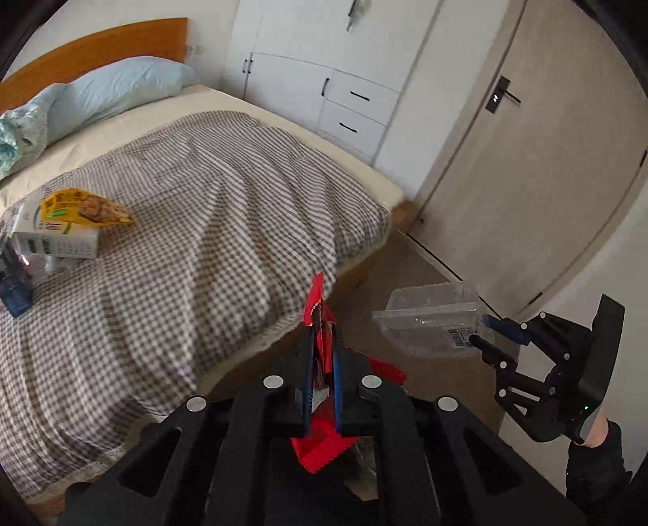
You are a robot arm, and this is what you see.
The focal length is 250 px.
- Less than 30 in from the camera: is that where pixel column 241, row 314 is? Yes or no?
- Yes.
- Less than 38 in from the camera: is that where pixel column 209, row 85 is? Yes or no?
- No.
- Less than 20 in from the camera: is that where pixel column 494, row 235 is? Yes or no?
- No.
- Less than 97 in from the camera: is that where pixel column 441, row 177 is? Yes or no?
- Yes.
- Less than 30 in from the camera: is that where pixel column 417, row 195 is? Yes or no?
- No.
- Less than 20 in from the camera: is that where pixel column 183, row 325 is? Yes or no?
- Yes.
